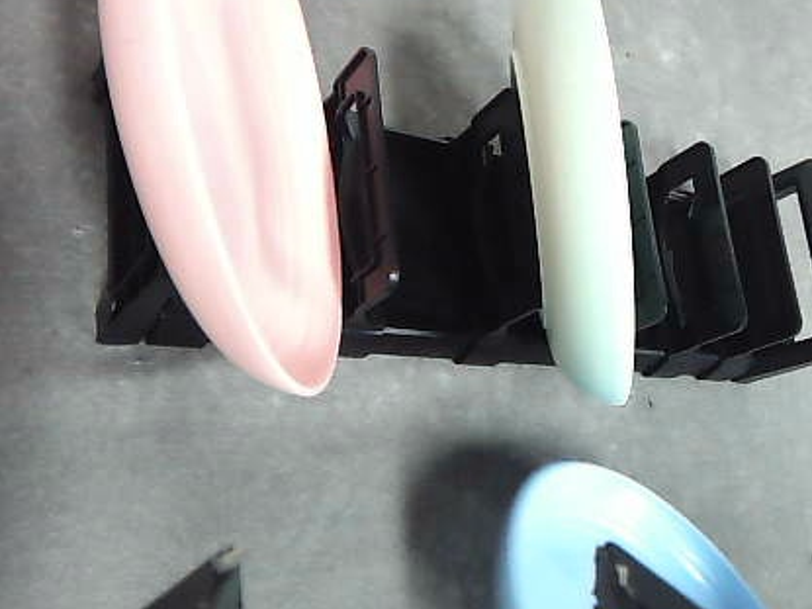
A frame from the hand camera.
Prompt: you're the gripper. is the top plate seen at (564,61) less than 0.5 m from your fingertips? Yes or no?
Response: Yes

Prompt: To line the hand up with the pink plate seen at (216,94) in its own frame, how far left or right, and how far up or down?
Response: 0.070 m left and 0.050 m up

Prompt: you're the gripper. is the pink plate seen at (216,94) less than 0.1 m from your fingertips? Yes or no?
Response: No

